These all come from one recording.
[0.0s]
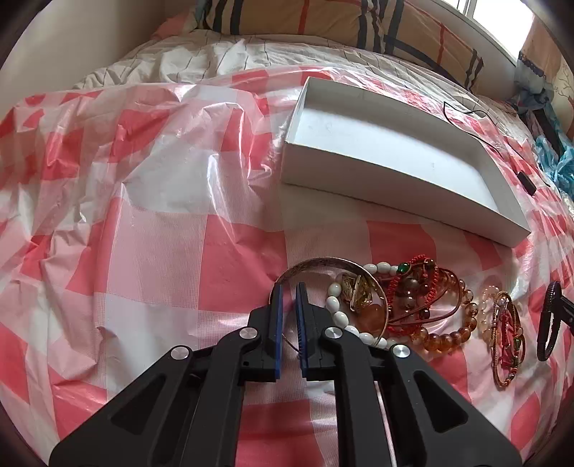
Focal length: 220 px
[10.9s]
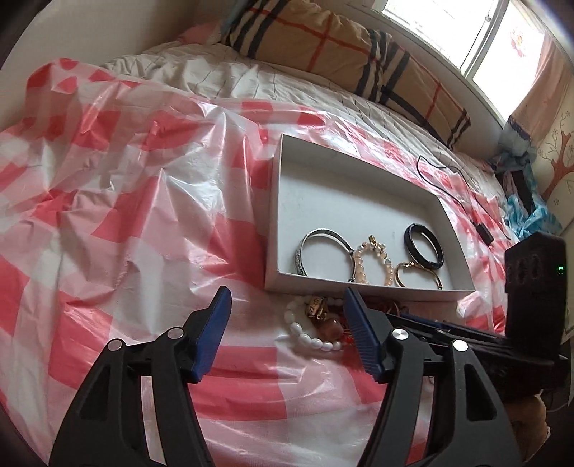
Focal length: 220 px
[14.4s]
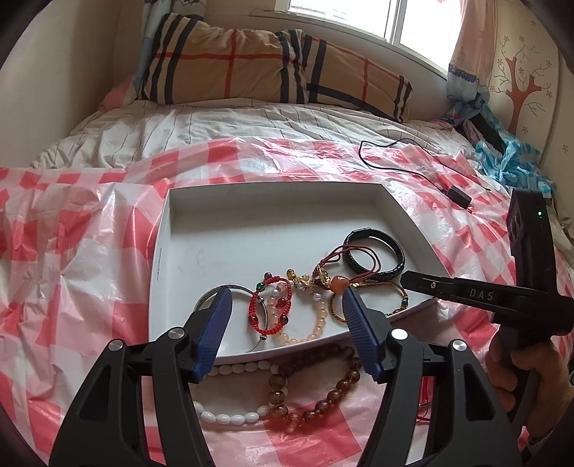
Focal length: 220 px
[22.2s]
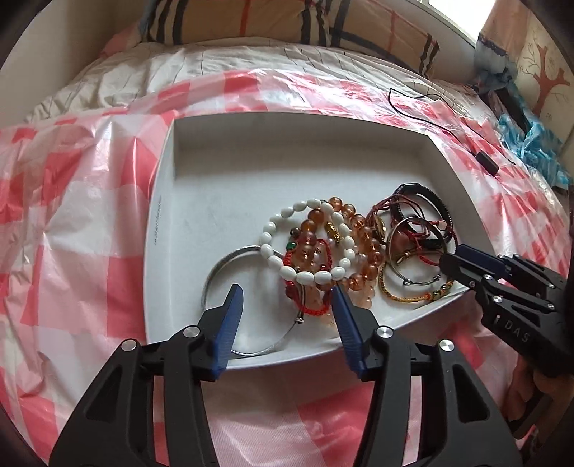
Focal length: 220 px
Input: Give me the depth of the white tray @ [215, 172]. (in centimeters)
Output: 17.6
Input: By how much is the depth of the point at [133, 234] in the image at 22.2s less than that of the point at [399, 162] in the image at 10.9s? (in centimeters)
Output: 33.6
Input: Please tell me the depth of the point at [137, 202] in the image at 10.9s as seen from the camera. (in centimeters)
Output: 14.1
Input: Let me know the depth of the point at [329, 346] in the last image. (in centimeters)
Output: 10.2
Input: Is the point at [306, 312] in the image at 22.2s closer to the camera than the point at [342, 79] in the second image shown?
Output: yes
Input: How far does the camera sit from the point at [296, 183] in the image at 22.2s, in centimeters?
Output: 18.3
